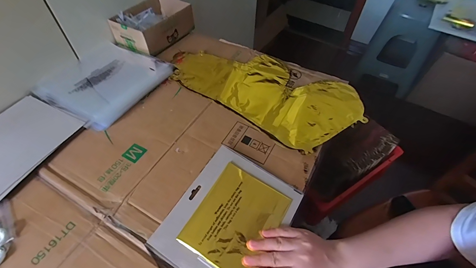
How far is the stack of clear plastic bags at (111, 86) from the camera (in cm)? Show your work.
Opposite edges: (32, 92), (173, 67)
Real span ≈ 32.7 cm
Span in pixels = √((173 - 32)² + (92 - 67)²) = 143 px
Focal length ≈ 240 px
Depth = focal length × real span / span in pixels = 240 × 32.7 / 143 = 54.9 cm
